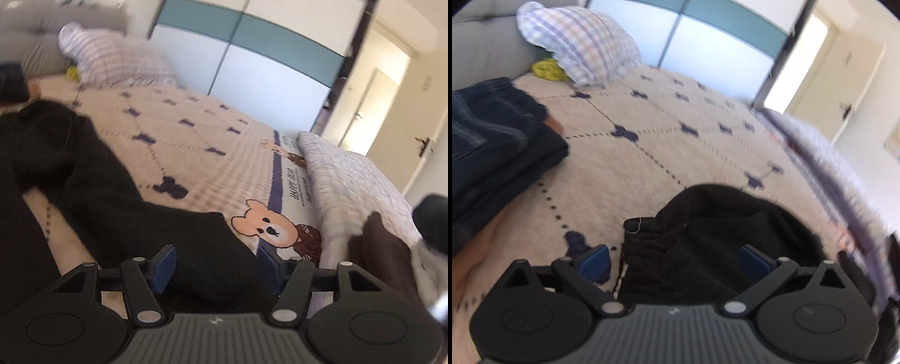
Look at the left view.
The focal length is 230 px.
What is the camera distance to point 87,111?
548 mm

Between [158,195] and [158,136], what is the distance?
0.884 feet

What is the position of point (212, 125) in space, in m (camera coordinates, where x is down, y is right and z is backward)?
(-0.216, -0.041, -0.854)

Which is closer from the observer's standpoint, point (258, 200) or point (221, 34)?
point (258, 200)

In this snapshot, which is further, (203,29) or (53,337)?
(203,29)

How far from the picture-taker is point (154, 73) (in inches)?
44.83

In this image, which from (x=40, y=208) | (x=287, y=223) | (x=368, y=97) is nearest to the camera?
(x=40, y=208)

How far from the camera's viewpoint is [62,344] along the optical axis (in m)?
0.035

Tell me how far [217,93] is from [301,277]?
1813 millimetres

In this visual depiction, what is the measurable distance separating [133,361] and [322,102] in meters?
1.837

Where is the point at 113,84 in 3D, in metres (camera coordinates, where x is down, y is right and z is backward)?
(-0.437, -0.483, -0.867)

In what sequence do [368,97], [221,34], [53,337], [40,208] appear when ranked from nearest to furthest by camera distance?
[53,337] < [40,208] < [221,34] < [368,97]

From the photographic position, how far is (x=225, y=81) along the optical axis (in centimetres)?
168.4

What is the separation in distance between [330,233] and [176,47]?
1.892 meters

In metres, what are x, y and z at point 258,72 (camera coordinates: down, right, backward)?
(-0.832, 0.269, -1.595)

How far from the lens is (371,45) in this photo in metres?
2.201

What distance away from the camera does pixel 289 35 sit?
4.676ft

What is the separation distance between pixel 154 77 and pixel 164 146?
83.1cm

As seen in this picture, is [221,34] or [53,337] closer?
[53,337]

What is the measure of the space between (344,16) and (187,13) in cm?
125.2

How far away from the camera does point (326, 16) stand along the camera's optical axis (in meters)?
1.285

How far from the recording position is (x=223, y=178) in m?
0.490

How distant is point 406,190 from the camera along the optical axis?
4.634ft
